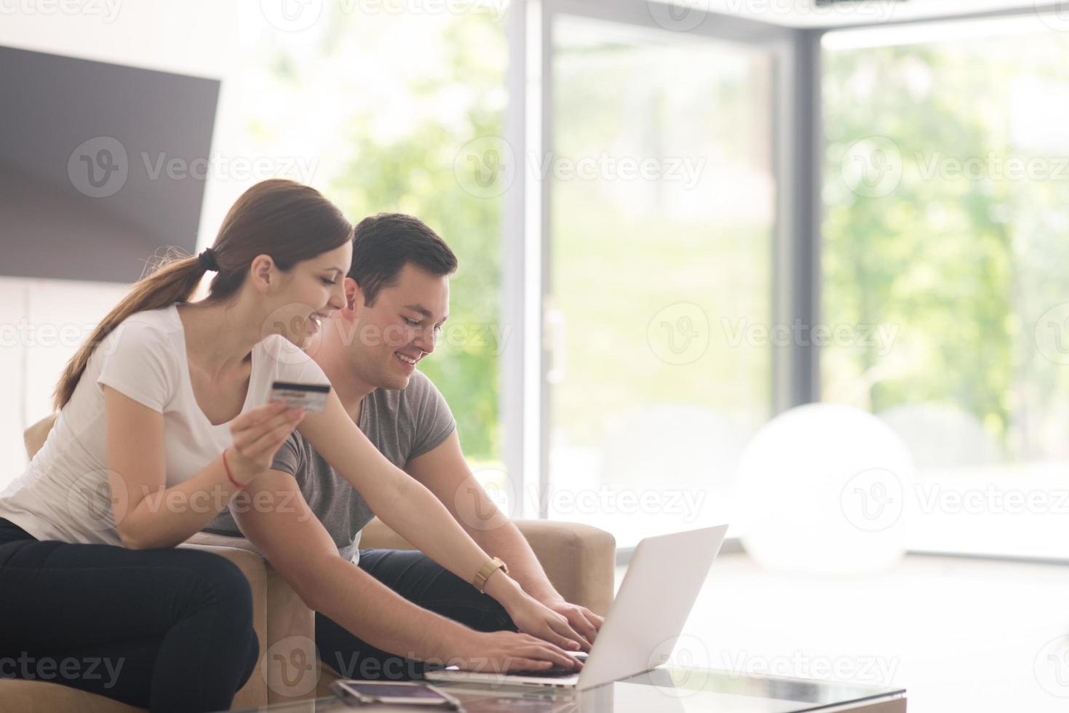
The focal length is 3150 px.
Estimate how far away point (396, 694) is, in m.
4.65
